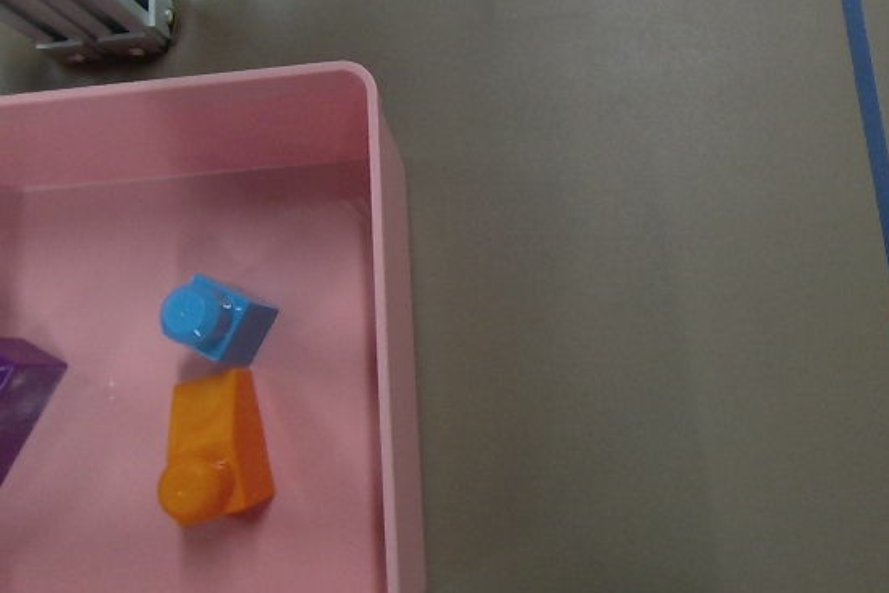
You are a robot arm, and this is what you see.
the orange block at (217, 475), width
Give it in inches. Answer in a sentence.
The real-world width of the orange block at (217, 475) is close to 1.8 in.
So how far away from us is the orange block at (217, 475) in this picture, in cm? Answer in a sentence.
The orange block at (217, 475) sits 31.9 cm from the camera.
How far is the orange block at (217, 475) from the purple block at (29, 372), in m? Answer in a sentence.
Measured in 3D, the distance from the orange block at (217, 475) to the purple block at (29, 372) is 0.119 m.
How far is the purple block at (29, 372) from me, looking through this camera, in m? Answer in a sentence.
The purple block at (29, 372) lies at roughly 0.359 m from the camera.
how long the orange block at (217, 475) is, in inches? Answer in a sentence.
Tip to tip, the orange block at (217, 475) measures about 2.6 in.
